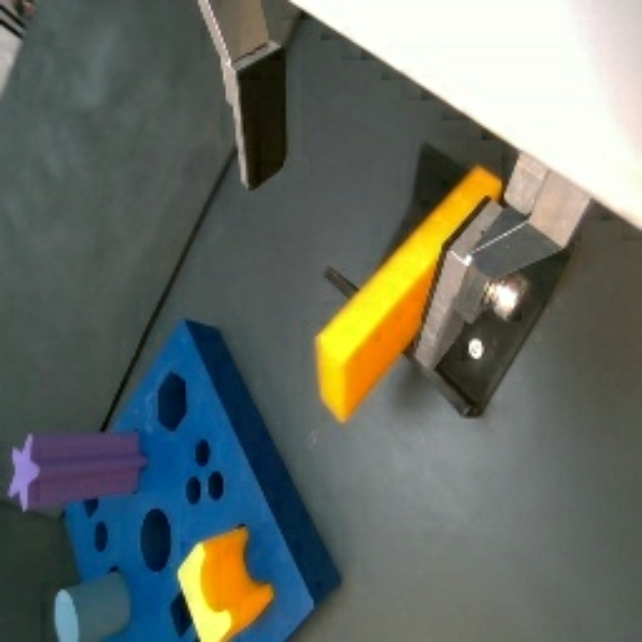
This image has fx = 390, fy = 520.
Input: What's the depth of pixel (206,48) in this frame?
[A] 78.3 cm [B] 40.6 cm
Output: B
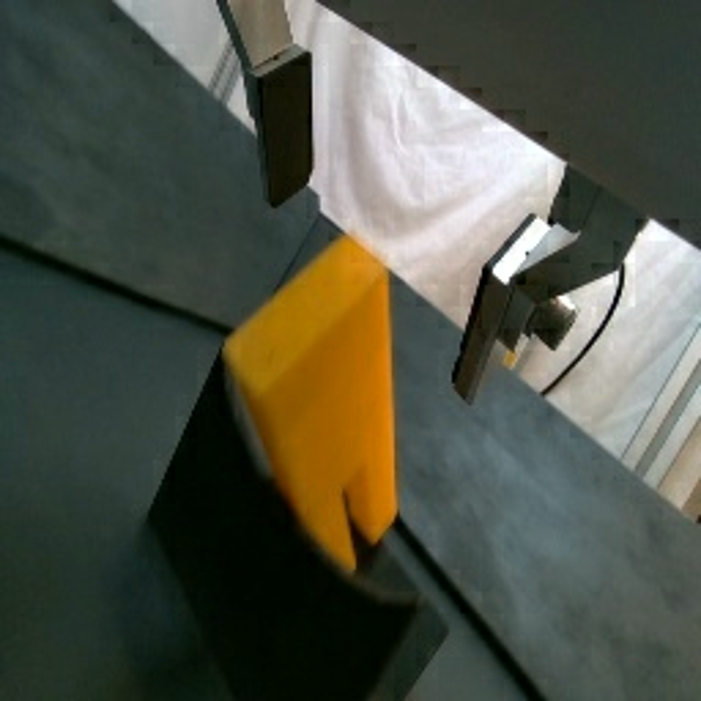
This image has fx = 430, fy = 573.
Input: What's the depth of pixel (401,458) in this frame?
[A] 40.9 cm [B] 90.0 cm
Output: A
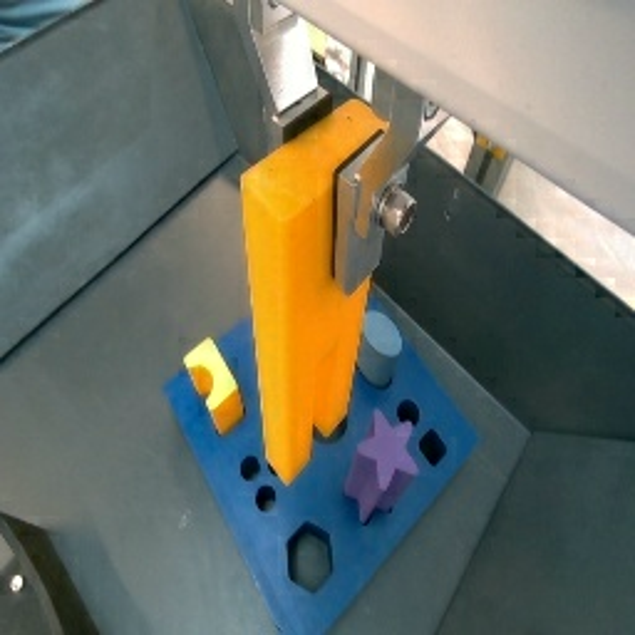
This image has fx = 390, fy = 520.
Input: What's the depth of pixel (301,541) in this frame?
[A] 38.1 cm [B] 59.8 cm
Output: A
